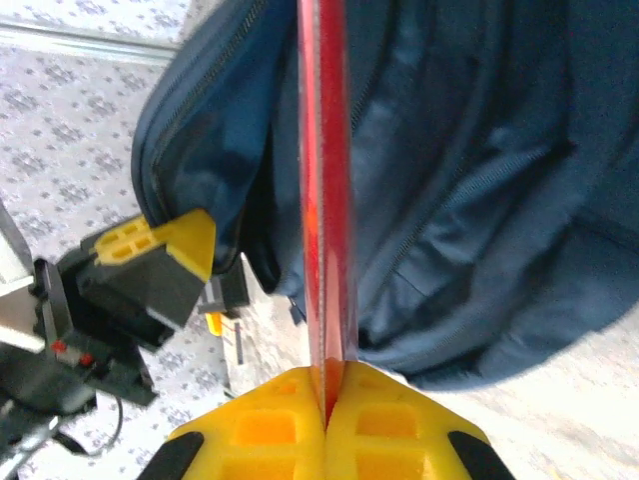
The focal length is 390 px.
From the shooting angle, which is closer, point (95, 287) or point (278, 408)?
point (278, 408)

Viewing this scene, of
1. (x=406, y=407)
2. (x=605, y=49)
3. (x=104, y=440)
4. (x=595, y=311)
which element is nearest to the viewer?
(x=406, y=407)

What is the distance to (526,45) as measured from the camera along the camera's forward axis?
13.0 cm

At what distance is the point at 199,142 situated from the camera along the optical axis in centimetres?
21.0

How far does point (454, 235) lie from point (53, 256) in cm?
76.2

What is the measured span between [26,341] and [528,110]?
22.9cm

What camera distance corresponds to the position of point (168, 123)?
0.623 feet

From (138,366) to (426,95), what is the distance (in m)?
0.182

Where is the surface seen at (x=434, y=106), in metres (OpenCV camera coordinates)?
(0.042, -0.049, 0.144)

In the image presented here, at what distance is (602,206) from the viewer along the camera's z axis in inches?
6.26

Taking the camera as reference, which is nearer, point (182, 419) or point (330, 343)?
point (330, 343)

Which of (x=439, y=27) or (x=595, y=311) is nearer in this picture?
(x=439, y=27)

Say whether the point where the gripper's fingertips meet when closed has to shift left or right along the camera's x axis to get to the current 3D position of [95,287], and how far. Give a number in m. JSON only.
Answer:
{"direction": "left", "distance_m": 0.115}

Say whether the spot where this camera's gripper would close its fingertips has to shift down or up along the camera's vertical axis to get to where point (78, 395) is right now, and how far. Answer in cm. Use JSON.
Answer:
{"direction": "down", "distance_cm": 3.9}

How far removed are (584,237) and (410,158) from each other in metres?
0.082

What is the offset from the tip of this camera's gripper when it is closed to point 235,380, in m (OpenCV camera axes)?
(-0.170, 0.239, 0.666)

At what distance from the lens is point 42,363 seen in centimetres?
18.1

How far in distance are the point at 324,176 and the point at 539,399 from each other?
0.253 meters

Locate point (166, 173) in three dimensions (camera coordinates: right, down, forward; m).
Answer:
(-0.083, -0.036, 0.209)

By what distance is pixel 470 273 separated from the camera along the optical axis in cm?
17.3

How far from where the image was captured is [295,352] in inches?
20.67

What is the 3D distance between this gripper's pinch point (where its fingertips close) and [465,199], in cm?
10.3

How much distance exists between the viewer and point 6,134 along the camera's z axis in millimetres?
686

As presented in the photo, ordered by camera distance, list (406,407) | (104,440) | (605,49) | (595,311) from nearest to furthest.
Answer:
1. (406,407)
2. (605,49)
3. (595,311)
4. (104,440)

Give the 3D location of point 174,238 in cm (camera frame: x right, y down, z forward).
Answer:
(-8.1, -0.1, 21.4)

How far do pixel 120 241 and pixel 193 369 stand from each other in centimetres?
66.3

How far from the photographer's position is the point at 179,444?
0.060 m
